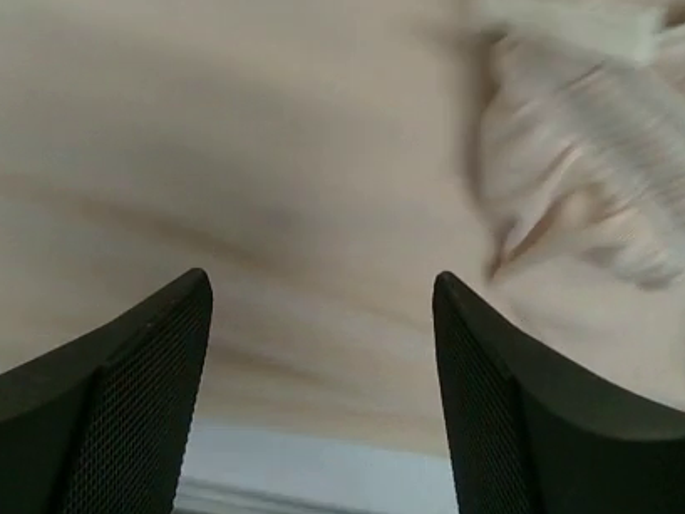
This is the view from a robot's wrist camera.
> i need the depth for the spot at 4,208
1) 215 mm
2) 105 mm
1
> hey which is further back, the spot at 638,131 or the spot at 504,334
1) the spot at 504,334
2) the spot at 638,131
2
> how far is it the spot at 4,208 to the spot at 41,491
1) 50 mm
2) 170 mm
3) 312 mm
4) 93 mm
2
